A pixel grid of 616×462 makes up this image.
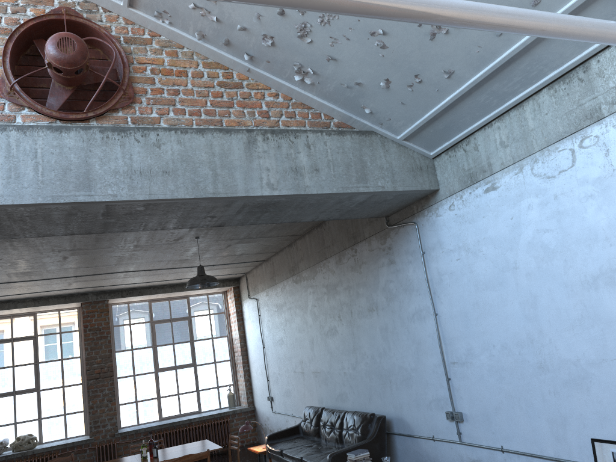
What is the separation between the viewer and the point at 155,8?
15.7 ft

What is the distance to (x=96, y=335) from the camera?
38.6ft

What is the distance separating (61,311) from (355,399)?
786cm

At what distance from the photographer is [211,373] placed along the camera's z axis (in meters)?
13.2

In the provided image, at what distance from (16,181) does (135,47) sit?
5.45 ft

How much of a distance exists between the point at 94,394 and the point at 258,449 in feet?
14.7

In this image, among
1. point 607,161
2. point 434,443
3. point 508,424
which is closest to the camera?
point 607,161

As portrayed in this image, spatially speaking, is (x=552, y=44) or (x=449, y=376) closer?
(x=552, y=44)

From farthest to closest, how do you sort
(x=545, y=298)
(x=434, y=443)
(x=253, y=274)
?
(x=253, y=274)
(x=434, y=443)
(x=545, y=298)

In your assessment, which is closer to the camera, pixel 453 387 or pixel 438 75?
pixel 438 75

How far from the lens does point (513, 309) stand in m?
4.84

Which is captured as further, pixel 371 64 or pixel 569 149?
pixel 371 64

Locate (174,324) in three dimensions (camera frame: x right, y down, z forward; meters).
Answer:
(-3.31, 2.31, 13.20)

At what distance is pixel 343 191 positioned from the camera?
526 cm

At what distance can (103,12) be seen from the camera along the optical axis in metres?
4.91

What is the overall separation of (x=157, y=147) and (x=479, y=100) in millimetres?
2873

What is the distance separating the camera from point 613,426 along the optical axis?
13.1ft

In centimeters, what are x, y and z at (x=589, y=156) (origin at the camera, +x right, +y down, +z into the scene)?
(213, -57, 404)

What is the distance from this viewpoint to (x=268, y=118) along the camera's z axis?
5275mm

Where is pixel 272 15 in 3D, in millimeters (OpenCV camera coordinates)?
(-295, -1806, 4468)

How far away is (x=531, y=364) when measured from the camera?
4.69 m

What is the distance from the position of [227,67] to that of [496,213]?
116 inches

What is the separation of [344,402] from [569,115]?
218 inches
